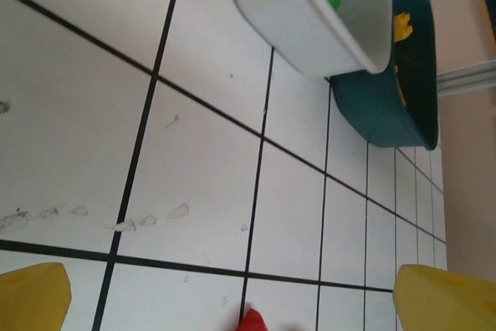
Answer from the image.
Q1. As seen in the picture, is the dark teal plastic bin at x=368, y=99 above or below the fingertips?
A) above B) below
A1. A) above

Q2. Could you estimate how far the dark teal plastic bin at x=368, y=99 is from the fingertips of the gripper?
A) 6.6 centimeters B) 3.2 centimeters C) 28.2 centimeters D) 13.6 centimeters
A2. C) 28.2 centimeters

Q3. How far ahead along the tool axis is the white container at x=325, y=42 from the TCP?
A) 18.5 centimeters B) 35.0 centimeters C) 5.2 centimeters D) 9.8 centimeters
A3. A) 18.5 centimeters

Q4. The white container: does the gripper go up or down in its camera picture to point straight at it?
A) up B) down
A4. A) up

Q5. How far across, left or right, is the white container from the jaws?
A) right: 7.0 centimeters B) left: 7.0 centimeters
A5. A) right: 7.0 centimeters

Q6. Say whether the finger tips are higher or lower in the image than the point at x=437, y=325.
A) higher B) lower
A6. A) higher

